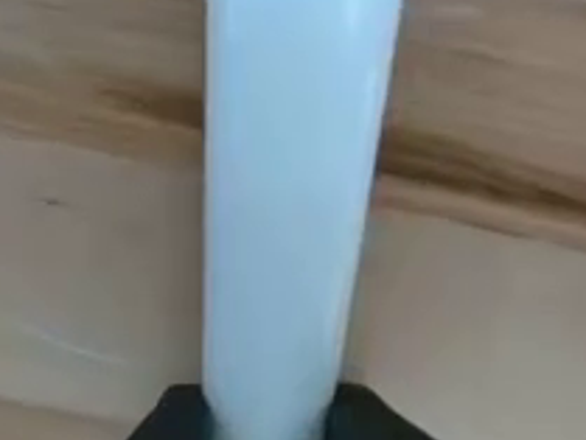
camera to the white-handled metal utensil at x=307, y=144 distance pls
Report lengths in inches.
3.3 in

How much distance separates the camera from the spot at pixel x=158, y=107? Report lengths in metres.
0.085 m

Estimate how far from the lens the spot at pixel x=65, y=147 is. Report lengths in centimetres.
8.6 cm

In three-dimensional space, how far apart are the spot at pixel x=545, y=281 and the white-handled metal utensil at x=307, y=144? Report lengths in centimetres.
2.9 cm

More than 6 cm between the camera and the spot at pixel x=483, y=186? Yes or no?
Yes

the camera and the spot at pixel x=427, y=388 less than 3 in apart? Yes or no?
No

